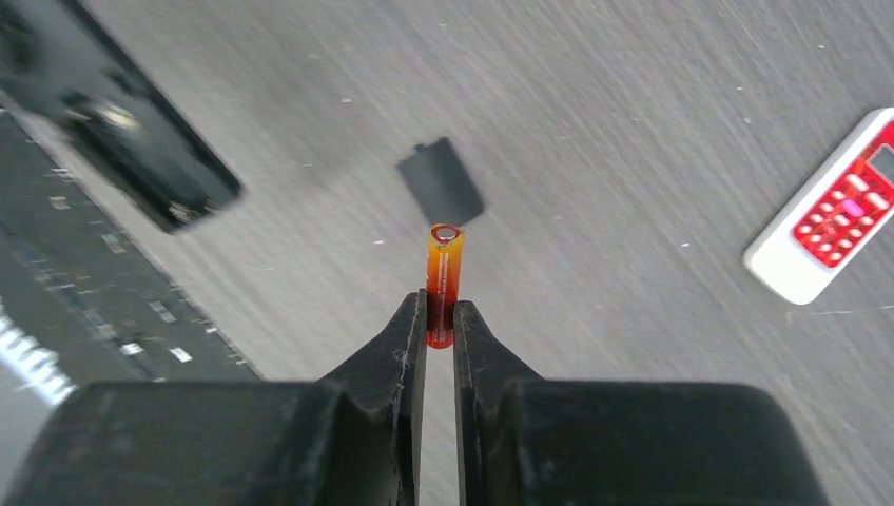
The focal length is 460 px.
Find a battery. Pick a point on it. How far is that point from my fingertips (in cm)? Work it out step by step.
Where the fingertips would meet: pixel (440, 306), depth ≈ 14.9 cm
Battery: pixel (443, 263), depth ≈ 13.2 cm
Forward = object depth − fingertip depth = 13.2 − 14.9 = -1.7 cm
Right of the fingertips ≈ 0.1 cm
Down from the fingertips ≈ -1.4 cm
Distance = √(forward² + right² + down²) = √((-1.7)² + 0.1² + (-1.4)²) = 2.2 cm
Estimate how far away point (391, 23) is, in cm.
29.0
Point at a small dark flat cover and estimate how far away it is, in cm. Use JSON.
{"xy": [441, 182], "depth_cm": 30.1}
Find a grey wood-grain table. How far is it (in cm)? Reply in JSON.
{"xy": [633, 95], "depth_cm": 30.0}
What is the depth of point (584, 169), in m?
0.307
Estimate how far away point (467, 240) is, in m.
0.313
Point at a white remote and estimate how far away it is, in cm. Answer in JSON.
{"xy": [833, 211], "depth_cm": 29.7}
